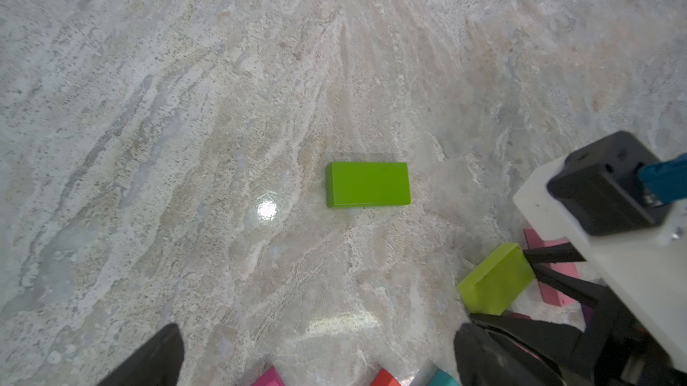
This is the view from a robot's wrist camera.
* **the green block @ (365, 185) major axis length:** 2.4 in
* **estimated depth of the green block @ (365, 185):** 7.9 in
